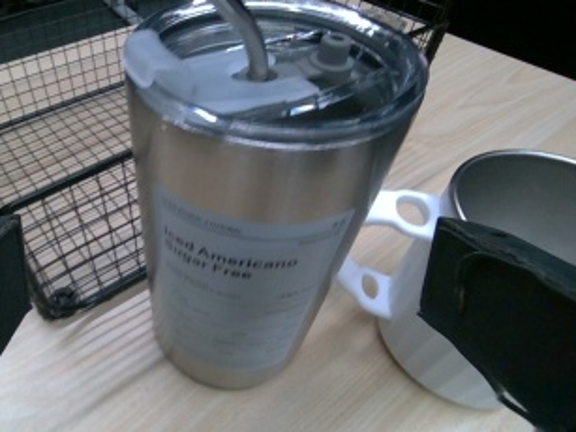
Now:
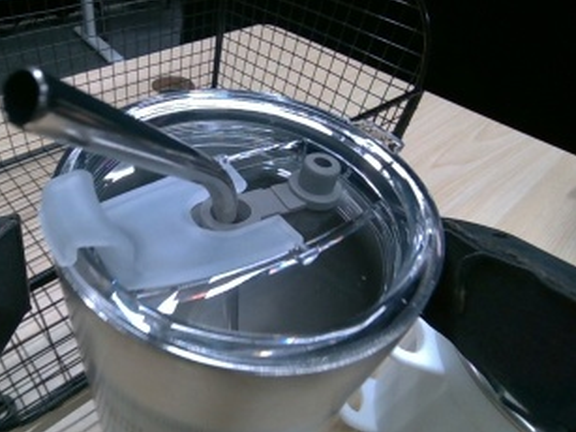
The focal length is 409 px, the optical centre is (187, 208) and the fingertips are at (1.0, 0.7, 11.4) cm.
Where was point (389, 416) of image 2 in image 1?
[400, 296]
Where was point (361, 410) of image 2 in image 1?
[376, 298]
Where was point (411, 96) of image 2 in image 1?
[437, 27]
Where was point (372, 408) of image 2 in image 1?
[386, 297]
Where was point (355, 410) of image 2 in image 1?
[371, 297]
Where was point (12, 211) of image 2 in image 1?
[63, 146]
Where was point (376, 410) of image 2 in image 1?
[389, 298]
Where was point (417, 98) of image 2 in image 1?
[442, 30]
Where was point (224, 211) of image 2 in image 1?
[257, 74]
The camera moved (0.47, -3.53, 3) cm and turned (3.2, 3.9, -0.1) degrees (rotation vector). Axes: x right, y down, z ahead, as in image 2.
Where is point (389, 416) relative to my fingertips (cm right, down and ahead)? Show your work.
Match in image 1: (400, 296)
Lens distortion: small
With the camera's turn undone = (400, 296) rotated by (-3.2, -3.9, 0.1) degrees = (368, 317)
Shift in y = 317 − 416 = -99 px
Pixels from centre = 317 − 208 = 109 px
Depth = (focal length × move down − pixels from centre × move ahead) ÷ shift = (409 × (-3.53) − 109 × 3) ÷ (-99) = (-1443.77 − 327) ÷ (-99) = -1770.77 ÷ (-99) = 17.9 cm
Right of the camera = (x − centre x) × depth ÷ focal length = (389 − 187) × 17.9 ÷ 409 = 8.8 cm
Down from the camera = (y − centre y) × depth ÷ focal length = (416 − 208) × 17.9 ÷ 409 = 9.1 cm
Offset = (right, down, depth) − fingertips = (8.8, 9.1, 17.9) − (1.0, 0.7, 11.4) = (7.8, 8.4, 6.5) cm
Between the fingers? no
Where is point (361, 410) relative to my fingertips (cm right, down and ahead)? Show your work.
Match in image 1: (376, 298)
Lens distortion: small
With the camera's turn undone = (376, 298) rotated by (-3.2, -3.9, 0.1) degrees = (345, 320)
Shift in y = 320 − 410 = -90 px
Pixels from centre = 320 − 208 = 112 px
Depth = (focal length × move down − pixels from centre × move ahead) ÷ shift = (409 × (-3.53) − 112 × 3) ÷ (-90) = (-1443.77 − 336) ÷ (-90) = -1779.77 ÷ (-90) = 19.8 cm
Right of the camera = (x − centre x) × depth ÷ focal length = (361 − 187) × 19.8 ÷ 409 = 8.4 cm
Down from the camera = (y − centre y) × depth ÷ focal length = (410 − 208) × 19.8 ÷ 409 = 9.8 cm
Offset = (right, down, depth) − fingertips = (8.4, 9.8, 19.8) − (1.0, 0.7, 11.4) = (7.4, 9.1, 8.4) cm
Between the fingers? no
